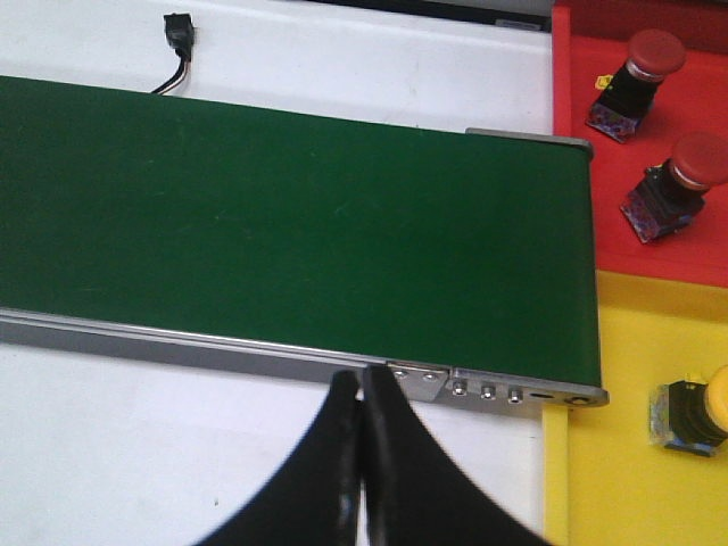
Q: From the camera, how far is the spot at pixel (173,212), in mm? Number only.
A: 319
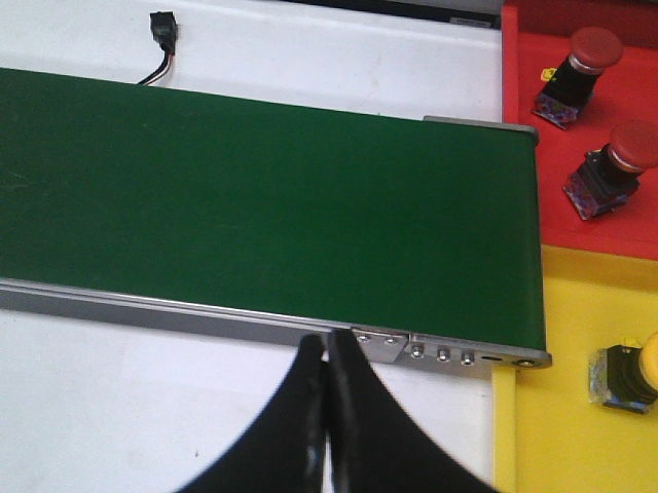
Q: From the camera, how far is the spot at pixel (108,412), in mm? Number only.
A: 325
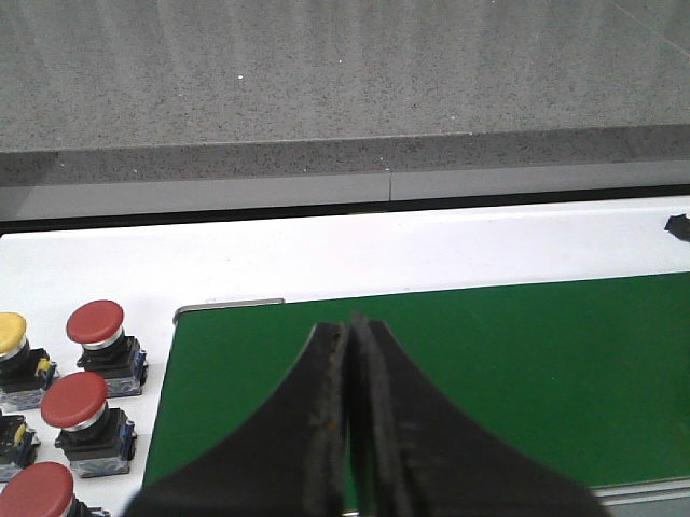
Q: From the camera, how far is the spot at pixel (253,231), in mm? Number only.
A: 553
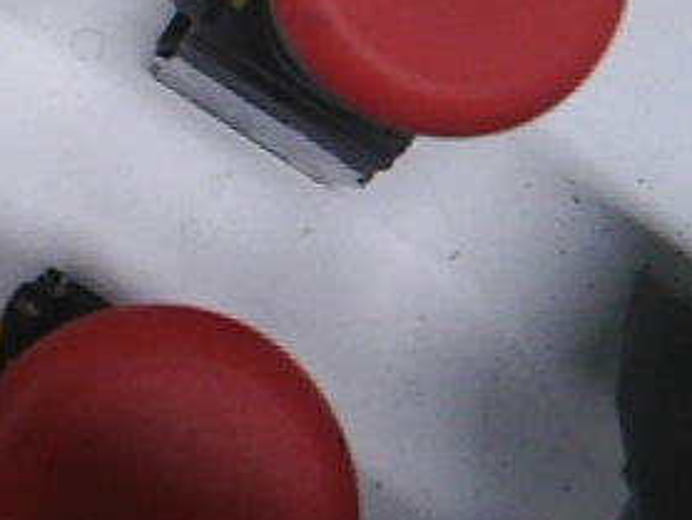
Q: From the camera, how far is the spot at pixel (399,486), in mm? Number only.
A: 199
